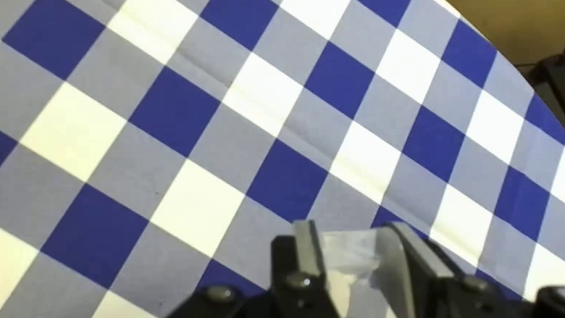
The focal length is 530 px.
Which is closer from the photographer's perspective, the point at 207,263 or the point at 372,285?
the point at 372,285

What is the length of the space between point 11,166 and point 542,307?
25.2cm

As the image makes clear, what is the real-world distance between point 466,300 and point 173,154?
0.217 m

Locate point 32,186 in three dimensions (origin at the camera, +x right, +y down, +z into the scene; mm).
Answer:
(-131, 14, 271)

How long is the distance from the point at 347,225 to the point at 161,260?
0.387 feet

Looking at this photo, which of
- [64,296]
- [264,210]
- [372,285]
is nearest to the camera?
[372,285]

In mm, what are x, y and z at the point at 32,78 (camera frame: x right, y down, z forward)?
(-138, -44, 290)

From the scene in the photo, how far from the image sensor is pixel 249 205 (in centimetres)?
31.2

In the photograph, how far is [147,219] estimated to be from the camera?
287 mm

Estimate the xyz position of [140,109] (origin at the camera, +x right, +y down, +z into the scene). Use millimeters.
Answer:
(-83, -29, 307)

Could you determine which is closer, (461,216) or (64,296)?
(64,296)

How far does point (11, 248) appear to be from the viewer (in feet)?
0.844

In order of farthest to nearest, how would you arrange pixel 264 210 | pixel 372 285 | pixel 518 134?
pixel 518 134, pixel 264 210, pixel 372 285

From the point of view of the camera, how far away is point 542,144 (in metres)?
0.417

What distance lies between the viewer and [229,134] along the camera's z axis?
1.059 ft

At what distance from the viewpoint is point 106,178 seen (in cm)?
28.7

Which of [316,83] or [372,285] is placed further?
[316,83]

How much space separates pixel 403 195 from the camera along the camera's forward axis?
355 mm

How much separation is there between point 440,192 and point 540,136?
0.361 feet

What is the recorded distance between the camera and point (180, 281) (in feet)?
0.927

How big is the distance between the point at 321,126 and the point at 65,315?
191 millimetres

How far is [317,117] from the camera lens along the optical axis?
13.78 inches

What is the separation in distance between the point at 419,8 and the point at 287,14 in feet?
0.361
